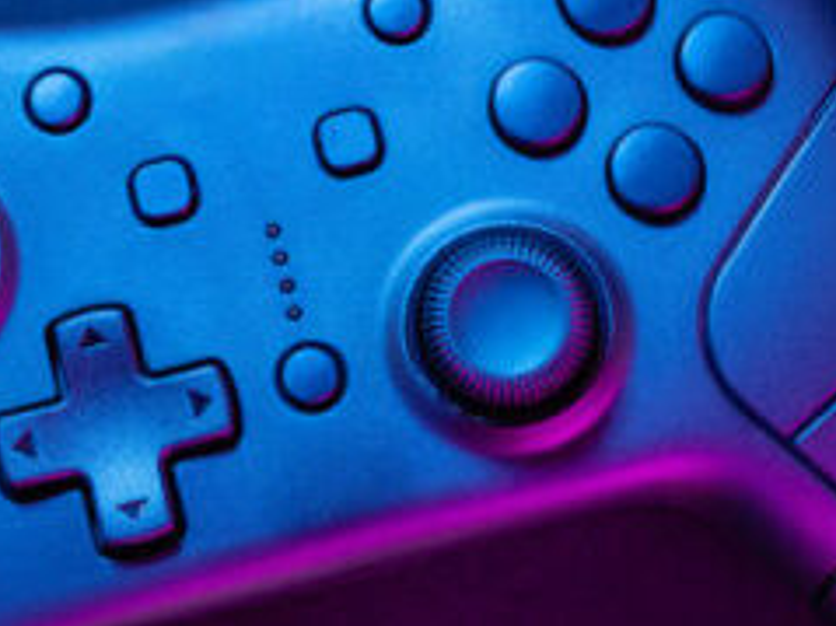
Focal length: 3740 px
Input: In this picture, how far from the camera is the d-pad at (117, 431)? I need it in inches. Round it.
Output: 16 in.
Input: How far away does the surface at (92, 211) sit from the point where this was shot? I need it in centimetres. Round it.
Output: 40 cm.
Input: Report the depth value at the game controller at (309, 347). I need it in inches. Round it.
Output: 16 in.
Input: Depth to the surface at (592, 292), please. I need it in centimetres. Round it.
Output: 39 cm.
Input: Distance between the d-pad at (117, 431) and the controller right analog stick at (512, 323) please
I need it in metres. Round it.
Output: 0.04 m.
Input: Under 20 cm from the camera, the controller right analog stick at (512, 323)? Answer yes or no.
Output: No.
